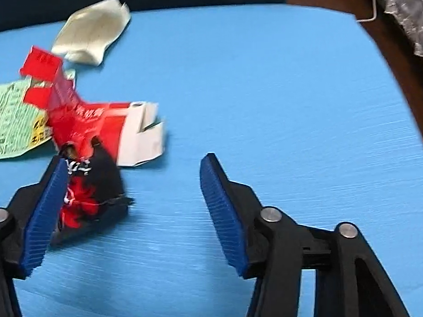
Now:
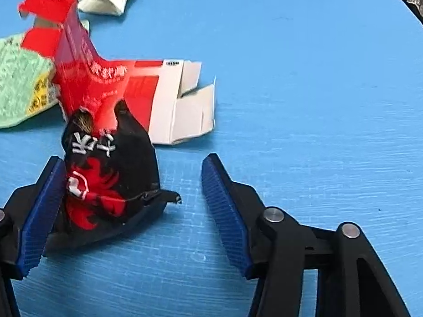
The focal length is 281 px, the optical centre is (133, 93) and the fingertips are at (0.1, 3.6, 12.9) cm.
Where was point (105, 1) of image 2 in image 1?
[87, 54]
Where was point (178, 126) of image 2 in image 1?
[139, 152]
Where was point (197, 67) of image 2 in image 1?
[155, 107]
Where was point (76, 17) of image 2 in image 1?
[62, 74]
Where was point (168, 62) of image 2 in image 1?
[134, 104]
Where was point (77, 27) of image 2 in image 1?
[63, 81]
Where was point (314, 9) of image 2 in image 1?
[265, 46]
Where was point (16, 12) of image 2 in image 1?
[17, 73]
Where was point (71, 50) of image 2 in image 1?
[59, 100]
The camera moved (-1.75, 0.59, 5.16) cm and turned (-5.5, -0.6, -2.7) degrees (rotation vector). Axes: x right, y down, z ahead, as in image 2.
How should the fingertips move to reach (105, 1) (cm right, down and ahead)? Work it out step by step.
In image 1: (87, 54)
Lens distortion: too large to triangulate
Depth ≈ 20.4 cm
Right of the camera ≈ -2.1 cm
Down from the camera ≈ -7.0 cm
Offset = (right, down, depth) − fingertips = (-2.1, -7.0, 20.4) − (0.1, 3.6, 12.9) = (-2.2, -10.6, 7.5) cm
Between the fingers? no
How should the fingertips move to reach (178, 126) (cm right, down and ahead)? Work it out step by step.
In image 1: (139, 152)
Lens distortion: small
With the camera's turn undone = (139, 152) rotated by (5.5, 0.6, 2.7) degrees = (140, 125)
Shift in x = 140 − 178 = -38 px
Pixels from centre = 140 − 133 = 7 px
Depth = (focal length × move right − pixels from centre × move ahead) ÷ shift = (281 × (-1.75) − 7 × 5.16) ÷ (-38) = (-491.75 − 36.12) ÷ (-38) = -527.87 ÷ (-38) = 13.9 cm
Right of the camera = (x − centre x) × depth ÷ focal length = (178 − 133) × 13.9 ÷ 281 = 2.2 cm
Down from the camera = (y − centre y) × depth ÷ focal length = (126 − 93) × 13.9 ÷ 281 = 1.6 cm
Offset = (right, down, depth) − fingertips = (2.2, 1.6, 13.9) − (0.1, 3.6, 12.9) = (2.1, -2.0, 1.0) cm
Between the fingers? maybe
